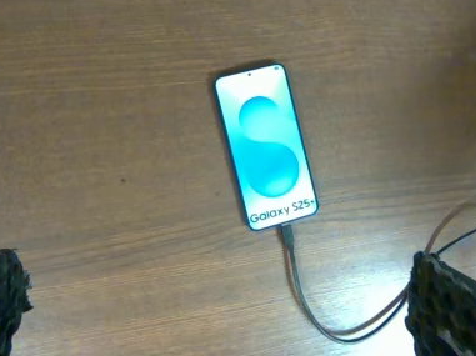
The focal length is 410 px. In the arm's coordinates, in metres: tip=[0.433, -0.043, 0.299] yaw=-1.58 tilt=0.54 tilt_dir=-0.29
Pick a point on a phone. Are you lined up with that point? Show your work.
Phone: at (252, 91)
Where the gripper would land: (172, 183)
Error right in the picture: about 0.078 m
Error up in the picture: about 0.092 m
Picture right, in the arm's axes = (cos(yaw), sin(yaw)) = (cos(-1.58), sin(-1.58)) = (-0.009, -1.000)
Picture up, in the arm's axes = (-sin(yaw), cos(yaw)) = (1.000, -0.009)
Move = error right * picture right + error up * picture up = 0.078 * (-0.009, -1.000) + 0.092 * (1.000, -0.009) = (0.091, -0.079) m
New position = tip + move = (0.433, -0.043) + (0.091, -0.079) = (0.524, -0.122) m
Length of the move = sqrt(0.091^2 + (-0.079)^2) = 0.121 m
Lined up (within 0.02 m)? 0.121 >= 0.02, so no
